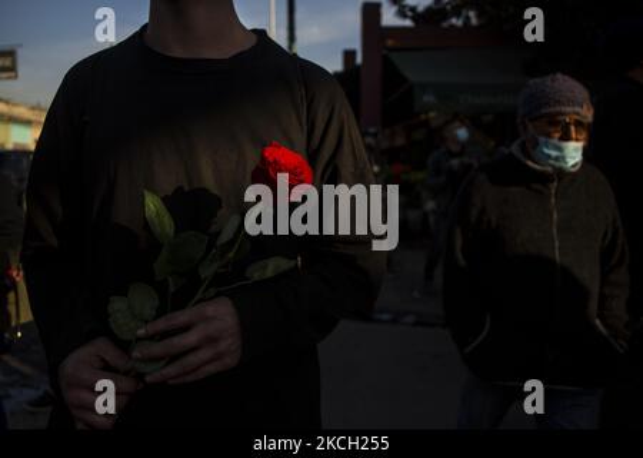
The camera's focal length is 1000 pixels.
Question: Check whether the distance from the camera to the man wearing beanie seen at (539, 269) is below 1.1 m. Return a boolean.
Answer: False

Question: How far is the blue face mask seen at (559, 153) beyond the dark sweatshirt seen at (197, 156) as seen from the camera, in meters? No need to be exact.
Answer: Something like 0.9 m.

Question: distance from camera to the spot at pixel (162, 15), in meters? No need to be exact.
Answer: That's 1.8 m.

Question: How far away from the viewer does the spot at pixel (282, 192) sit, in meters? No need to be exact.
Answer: About 1.6 m from the camera.

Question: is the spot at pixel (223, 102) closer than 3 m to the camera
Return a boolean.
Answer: True

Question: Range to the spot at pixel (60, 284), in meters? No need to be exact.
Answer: 1.8 m or so.

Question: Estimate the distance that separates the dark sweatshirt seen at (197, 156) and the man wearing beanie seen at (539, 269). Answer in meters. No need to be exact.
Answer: Just about 1.2 m.

